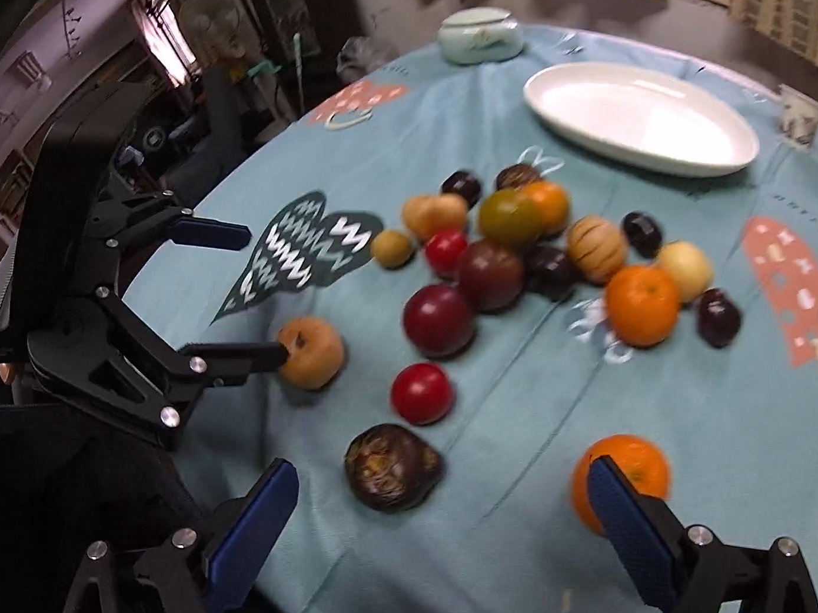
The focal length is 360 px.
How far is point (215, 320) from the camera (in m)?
0.270
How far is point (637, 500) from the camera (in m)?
0.082
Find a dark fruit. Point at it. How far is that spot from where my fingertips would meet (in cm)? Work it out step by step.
Where the fingertips would meet: pixel (446, 459), depth ≈ 12.9 cm
Dark fruit: pixel (393, 469), depth ≈ 16.0 cm
Forward = object depth − fingertip depth = 16.0 − 12.9 = 3.1 cm
Right of the fingertips ≈ -2.4 cm
Down from the fingertips ≈ 1.4 cm
Straight-line distance = √(forward² + right² + down²) = √(3.1² + (-2.4)² + 1.4²) = 4.2 cm
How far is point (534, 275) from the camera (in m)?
0.204
